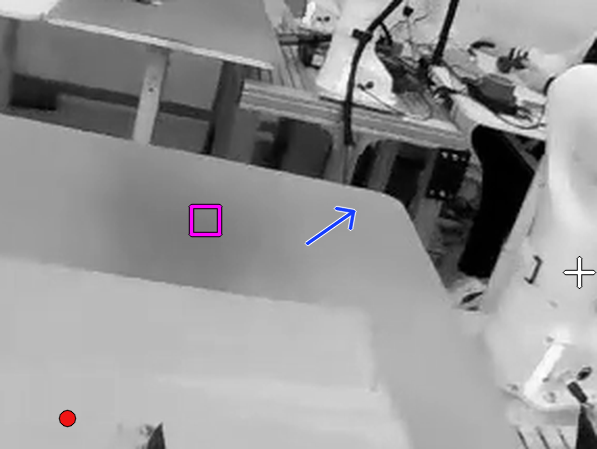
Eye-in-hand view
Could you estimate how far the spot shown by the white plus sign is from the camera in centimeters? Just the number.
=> 81.8
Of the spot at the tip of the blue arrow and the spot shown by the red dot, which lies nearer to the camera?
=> spot shown by the red dot
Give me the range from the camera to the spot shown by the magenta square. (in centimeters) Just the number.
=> 78.5
